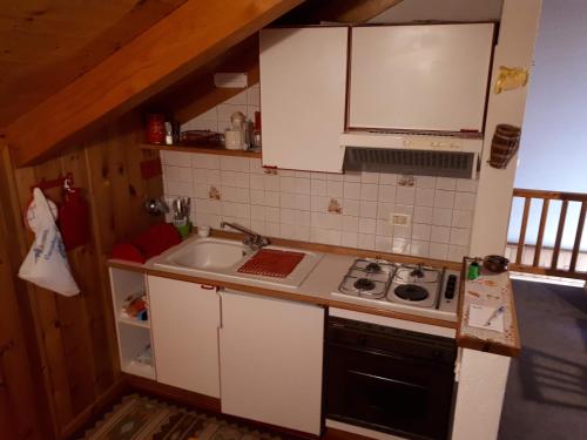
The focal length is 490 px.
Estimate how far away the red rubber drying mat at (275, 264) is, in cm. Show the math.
Edges: (237, 271), (305, 253)
Real size ≈ 36.4 cm
Size in the image = √((305 − 237)² + (271 − 253)²) = 70 px
Depth = focal length × real size ÷ size in the image = 490 × 36.4 ÷ 70 = 254.8 cm
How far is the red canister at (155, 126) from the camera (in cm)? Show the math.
Edges: (155, 113), (155, 144)
Real size ≈ 16.9 cm
Size in the image = 144 − 113 = 31 px
Depth = focal length × real size ÷ size in the image = 490 × 16.9 ÷ 31 = 267.1 cm
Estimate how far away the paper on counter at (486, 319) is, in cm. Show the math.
Edges: (467, 318), (503, 318)
Real size ≈ 13.0 cm
Size in the image = 503 − 467 = 36 px
Depth = focal length × real size ÷ size in the image = 490 × 13.0 ÷ 36 = 176.9 cm
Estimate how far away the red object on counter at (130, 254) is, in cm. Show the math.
Edges: (111, 252), (145, 258)
Real size ≈ 18.1 cm
Size in the image = √((145 − 111)² + (258 − 252)²) = 35 px
Depth = focal length × real size ÷ size in the image = 490 × 18.1 ÷ 35 = 253.4 cm
